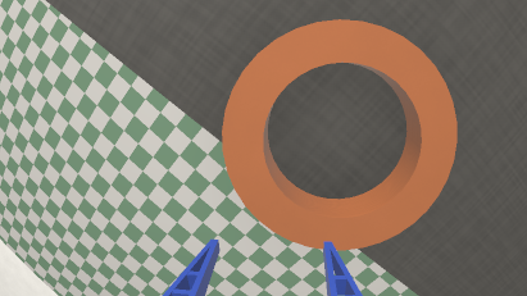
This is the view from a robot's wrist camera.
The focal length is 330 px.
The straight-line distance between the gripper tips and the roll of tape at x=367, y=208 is six centimetres.
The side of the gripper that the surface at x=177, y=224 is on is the left.
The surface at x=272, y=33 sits sixteen centimetres from the camera.
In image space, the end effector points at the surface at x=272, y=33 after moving up.
